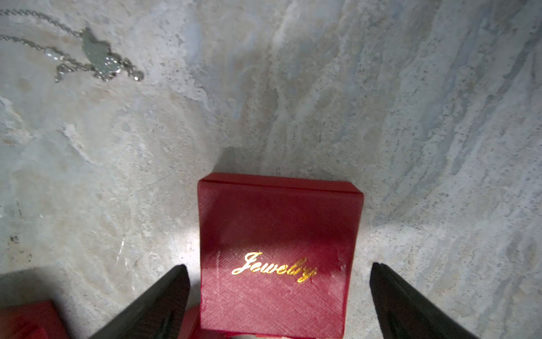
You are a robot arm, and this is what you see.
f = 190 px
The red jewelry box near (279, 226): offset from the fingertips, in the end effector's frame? Right 0.1 cm, up 2.5 cm, forward 0.6 cm.
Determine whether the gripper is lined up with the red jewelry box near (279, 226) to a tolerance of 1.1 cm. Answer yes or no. No.
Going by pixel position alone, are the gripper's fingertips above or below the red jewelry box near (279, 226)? Below.
